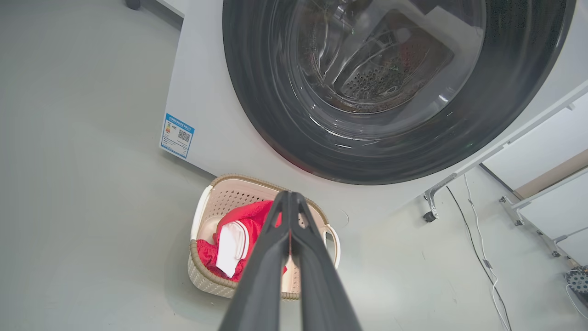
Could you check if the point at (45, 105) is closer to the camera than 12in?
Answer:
no
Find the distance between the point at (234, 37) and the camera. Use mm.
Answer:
The depth is 330mm.
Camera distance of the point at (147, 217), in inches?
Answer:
I'd estimate 17.8in.
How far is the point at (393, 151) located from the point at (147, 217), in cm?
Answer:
I get 49.8cm.
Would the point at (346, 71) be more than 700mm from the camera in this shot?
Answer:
no
